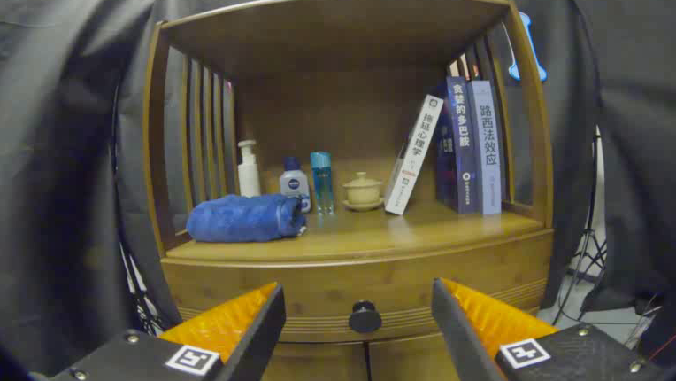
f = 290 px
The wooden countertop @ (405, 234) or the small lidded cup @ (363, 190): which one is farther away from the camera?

the small lidded cup

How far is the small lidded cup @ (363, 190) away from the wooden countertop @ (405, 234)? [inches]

about 8 in

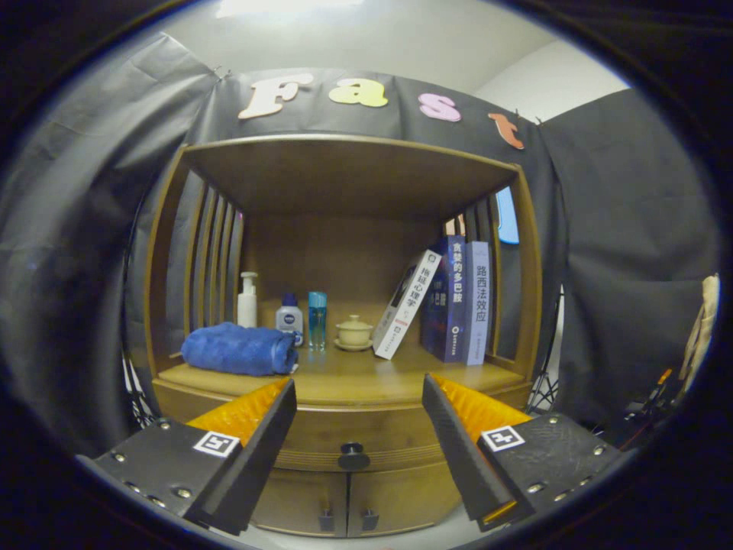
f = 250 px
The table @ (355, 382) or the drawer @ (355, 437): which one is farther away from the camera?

the table

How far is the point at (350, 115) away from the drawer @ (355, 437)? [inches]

about 39 in

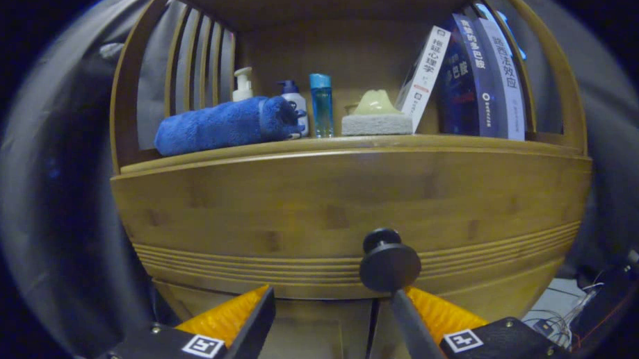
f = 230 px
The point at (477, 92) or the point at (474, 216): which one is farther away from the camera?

the point at (477, 92)

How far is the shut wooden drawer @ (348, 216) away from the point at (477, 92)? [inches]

about 12 in

